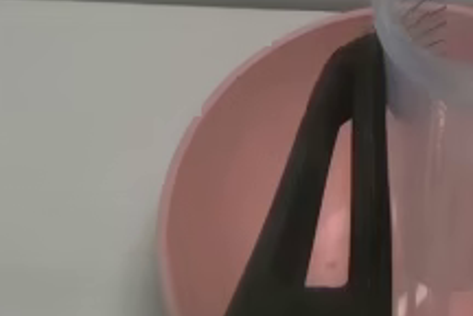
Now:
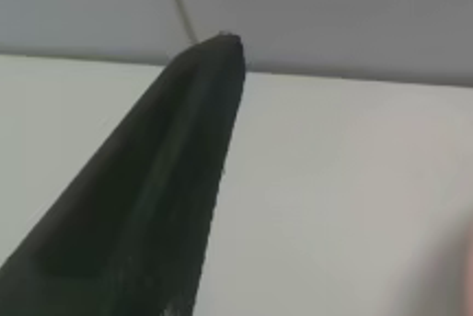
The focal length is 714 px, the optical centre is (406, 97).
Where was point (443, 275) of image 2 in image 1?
hidden
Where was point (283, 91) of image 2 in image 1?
[57, 17]
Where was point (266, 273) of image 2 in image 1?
[13, 207]
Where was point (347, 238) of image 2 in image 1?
[107, 167]
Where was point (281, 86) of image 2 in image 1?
[55, 13]
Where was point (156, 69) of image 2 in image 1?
out of view
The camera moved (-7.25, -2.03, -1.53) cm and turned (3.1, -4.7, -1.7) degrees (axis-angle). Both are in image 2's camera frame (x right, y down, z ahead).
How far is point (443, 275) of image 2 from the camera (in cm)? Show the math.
Match in image 1: hidden, so can't triangulate
Depth by eye ≈ 29.9 cm
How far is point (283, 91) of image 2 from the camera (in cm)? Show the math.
Match in image 1: (57, 17)
Lens distortion: small
With the camera's turn undone = (57, 17) rotated by (-3.1, 4.7, 1.7) degrees = (130, 49)
Disparity in x = 130 − 283 = -153 px
Pixels from centre = 130 − 406 = -276 px
Depth = (focal length × move right − pixels from centre × move ahead) / disparity = (714 × (-7.25) − (-276) × (-1.53)) / (-153) = (-5176.5 − 422.28) / (-153) = -5598.78 / (-153) = 36.6 cm
